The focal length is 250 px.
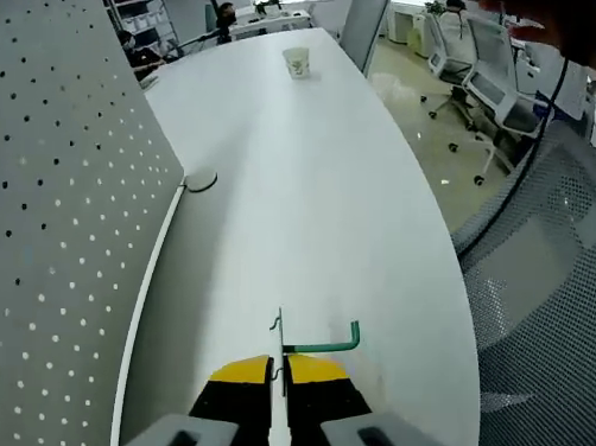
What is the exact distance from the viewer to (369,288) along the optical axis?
0.225m

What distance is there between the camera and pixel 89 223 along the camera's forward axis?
0.174m

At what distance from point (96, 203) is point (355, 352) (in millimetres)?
277

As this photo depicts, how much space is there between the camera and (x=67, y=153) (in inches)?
5.67

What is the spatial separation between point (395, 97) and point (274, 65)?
1.798m

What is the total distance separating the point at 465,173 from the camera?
133.4 cm

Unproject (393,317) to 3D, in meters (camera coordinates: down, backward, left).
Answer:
(0.083, -0.204, -0.088)

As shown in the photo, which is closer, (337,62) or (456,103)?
(337,62)

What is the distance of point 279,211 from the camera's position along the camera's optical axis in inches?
11.79

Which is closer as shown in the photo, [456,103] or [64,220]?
[64,220]

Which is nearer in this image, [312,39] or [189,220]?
[189,220]

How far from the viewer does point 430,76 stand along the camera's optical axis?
2.413 metres

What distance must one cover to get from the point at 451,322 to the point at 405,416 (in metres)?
0.096

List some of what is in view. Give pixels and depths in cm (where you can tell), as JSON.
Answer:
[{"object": "paper cup", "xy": [297, 62], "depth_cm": 54.6}, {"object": "pegboard", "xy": [20, 221]}, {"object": "hook", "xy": [331, 348], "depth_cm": 11.3}, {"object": "bench", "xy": [293, 173], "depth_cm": 34.0}, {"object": "grey mesh chair", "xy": [555, 292]}]

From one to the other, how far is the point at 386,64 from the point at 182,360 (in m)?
3.640

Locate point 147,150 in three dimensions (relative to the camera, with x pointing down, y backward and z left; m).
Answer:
(-0.097, -0.270, 0.189)

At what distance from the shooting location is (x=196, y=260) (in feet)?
0.887

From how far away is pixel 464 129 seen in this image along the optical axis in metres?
1.629
